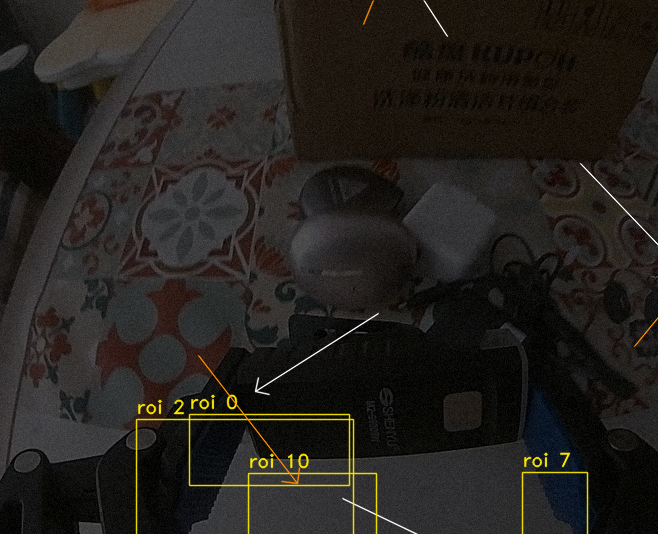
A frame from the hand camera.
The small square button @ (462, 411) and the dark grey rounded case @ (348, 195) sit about sixteen centimetres from each other.
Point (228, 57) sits thirty-seven centimetres from the camera.
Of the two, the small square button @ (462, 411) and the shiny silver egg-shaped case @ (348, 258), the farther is the shiny silver egg-shaped case.
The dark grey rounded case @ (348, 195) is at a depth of twenty-three centimetres.
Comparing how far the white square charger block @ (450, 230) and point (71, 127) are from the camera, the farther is point (71, 127).
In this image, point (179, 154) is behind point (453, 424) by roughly twenty-one centimetres.
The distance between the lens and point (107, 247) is twenty-six centimetres.
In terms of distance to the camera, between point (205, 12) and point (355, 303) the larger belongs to point (205, 12).
